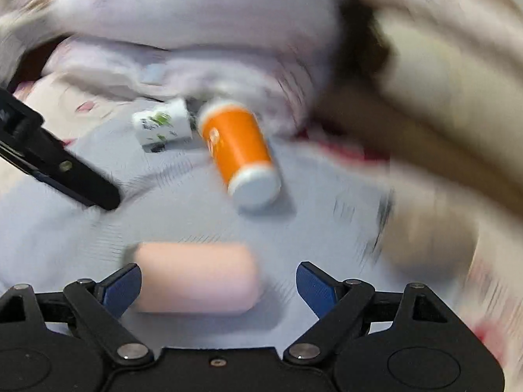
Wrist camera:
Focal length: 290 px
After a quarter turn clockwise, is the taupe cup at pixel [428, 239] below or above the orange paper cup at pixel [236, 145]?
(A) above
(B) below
B
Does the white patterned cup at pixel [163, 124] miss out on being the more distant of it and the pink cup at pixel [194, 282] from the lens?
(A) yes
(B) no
B
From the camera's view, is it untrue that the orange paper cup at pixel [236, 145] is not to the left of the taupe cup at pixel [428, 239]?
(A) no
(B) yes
B
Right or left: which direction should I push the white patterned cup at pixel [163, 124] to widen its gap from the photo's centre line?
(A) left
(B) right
A
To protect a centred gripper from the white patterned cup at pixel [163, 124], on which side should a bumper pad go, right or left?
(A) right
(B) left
B
